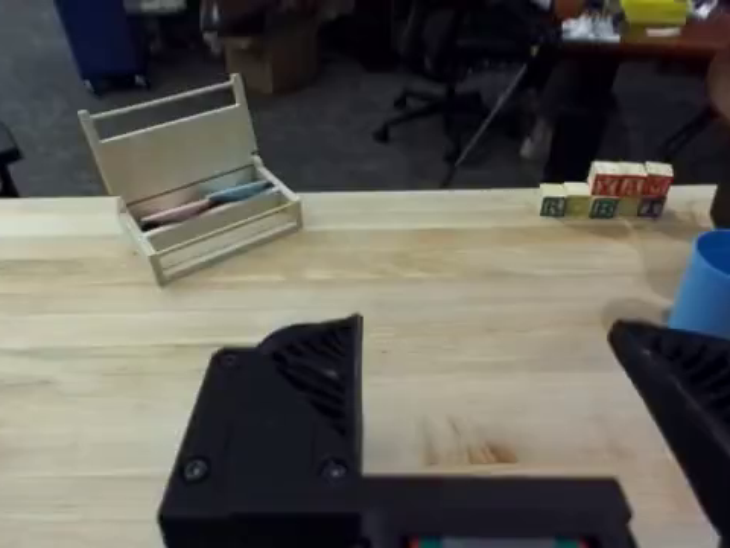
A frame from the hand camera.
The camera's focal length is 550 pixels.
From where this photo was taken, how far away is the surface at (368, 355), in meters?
~0.510 m.
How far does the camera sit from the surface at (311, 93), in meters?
~3.062 m.
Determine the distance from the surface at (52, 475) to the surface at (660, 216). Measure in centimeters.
~67.6 cm.
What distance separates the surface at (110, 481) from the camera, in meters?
~0.424 m.
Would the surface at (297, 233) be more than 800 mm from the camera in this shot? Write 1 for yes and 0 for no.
0
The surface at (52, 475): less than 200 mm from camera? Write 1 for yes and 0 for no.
0
